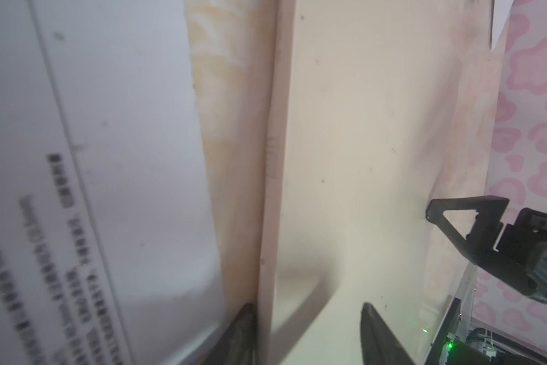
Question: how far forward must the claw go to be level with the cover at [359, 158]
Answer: approx. 4.0 centimetres

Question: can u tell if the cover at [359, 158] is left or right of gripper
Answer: right

